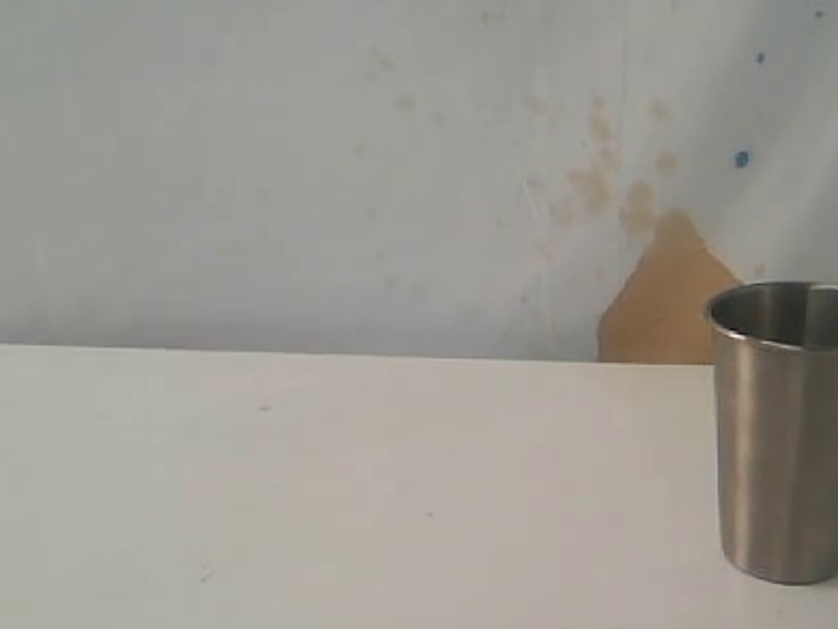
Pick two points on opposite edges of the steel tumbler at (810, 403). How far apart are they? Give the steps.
Real size ≈ 13.8 cm
Endpoints: (810, 284), (810, 582)
Size in pixels = 582 − 284 = 298 px
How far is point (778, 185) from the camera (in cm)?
69.8
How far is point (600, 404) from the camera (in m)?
0.662
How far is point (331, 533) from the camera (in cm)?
51.9
